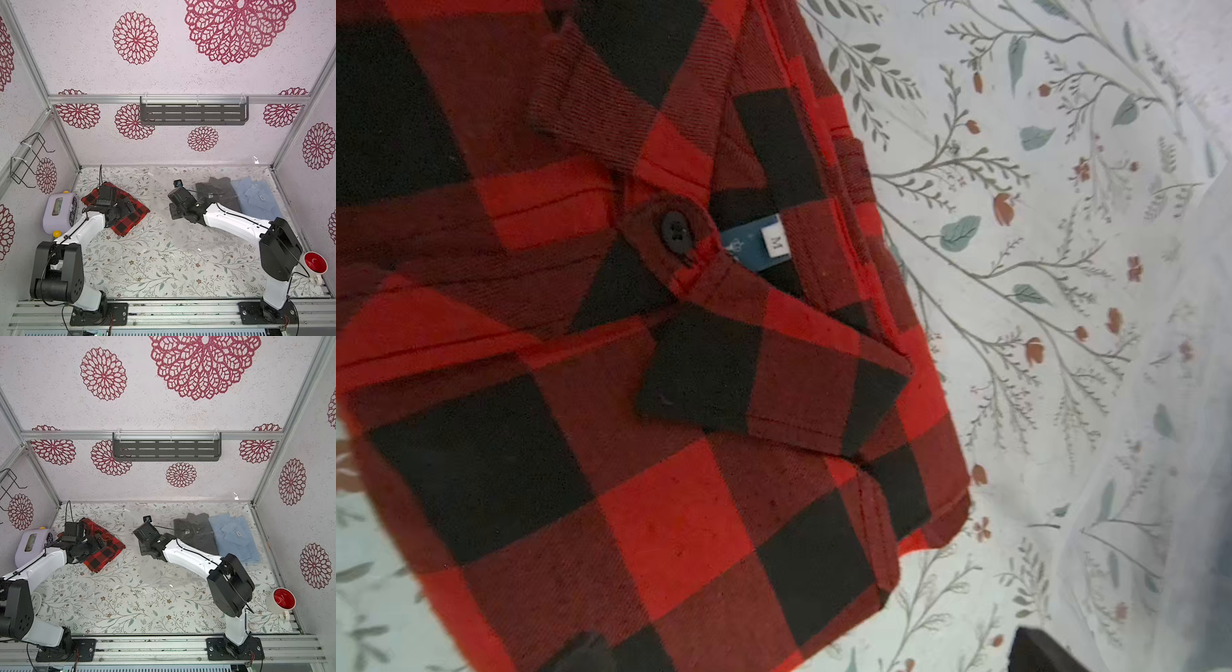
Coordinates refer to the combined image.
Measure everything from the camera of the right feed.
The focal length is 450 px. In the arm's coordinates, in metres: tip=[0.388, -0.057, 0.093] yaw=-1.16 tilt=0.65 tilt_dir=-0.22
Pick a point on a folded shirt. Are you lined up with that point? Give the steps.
Folded shirt: pixel (599, 391)
Going straight down, the gripper lands at: (748, 569)
Error right in the image ≈ -0.046 m
Error up in the image ≈ 0.055 m
Image right, in the arm's axes = (cos(yaw), sin(yaw)) = (cos(-1.16), sin(-1.16)) = (0.399, -0.917)
Image up, in the arm's axes = (-sin(yaw), cos(yaw)) = (0.917, 0.399)
Move = error right × image right + error up × image up = -0.046 × (0.399, -0.917) + 0.055 × (0.917, 0.399) = (0.032, 0.064) m
Goal = tip + move = (0.388, -0.057) + (0.032, 0.064) = (0.420, 0.007) m
Length of the move = √(0.032² + 0.064²) = 0.072 m
Lined up (within 0.02 m)? 0.072 ≥ 0.02, so no
